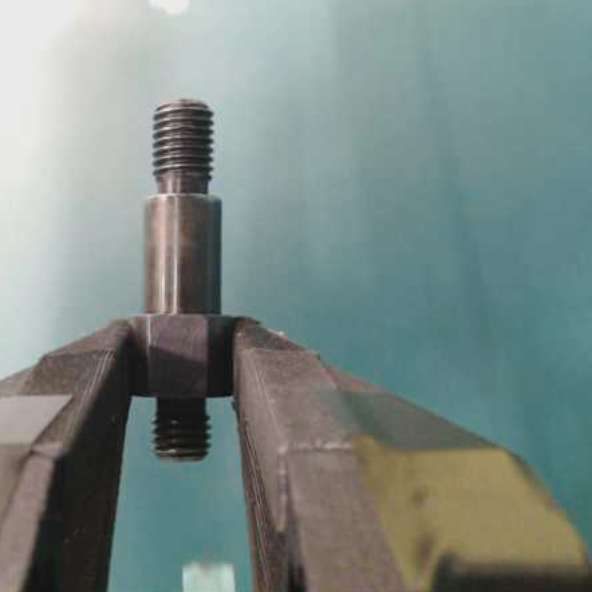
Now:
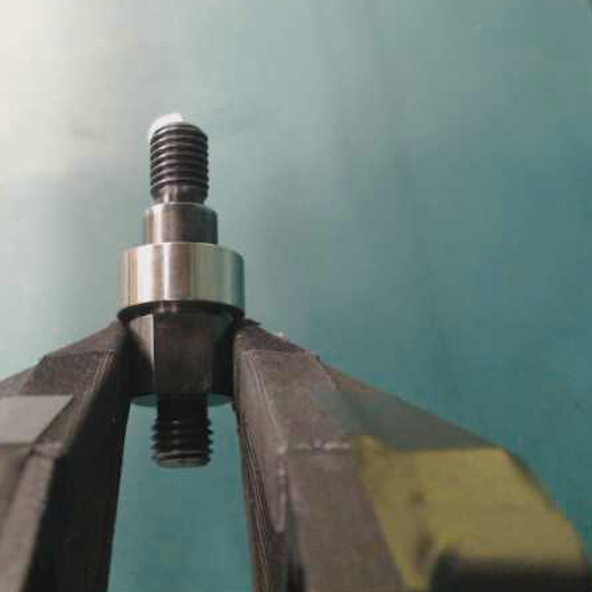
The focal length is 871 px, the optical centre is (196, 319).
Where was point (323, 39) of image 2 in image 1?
out of view
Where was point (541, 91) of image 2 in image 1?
out of view
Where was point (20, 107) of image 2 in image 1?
out of view
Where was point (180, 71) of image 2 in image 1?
out of view
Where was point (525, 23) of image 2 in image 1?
out of view
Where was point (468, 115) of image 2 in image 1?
out of view
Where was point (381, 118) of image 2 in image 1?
out of view
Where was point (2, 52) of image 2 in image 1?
out of view
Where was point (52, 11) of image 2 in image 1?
out of view
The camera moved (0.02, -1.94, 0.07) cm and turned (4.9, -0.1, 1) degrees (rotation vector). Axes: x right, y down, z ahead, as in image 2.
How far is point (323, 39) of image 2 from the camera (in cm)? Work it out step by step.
In image 1: out of view, so can't triangulate
Depth ≈ 29.9 cm
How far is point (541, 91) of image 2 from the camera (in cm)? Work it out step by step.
In image 1: out of view, so can't triangulate
Depth ≈ 28.5 cm
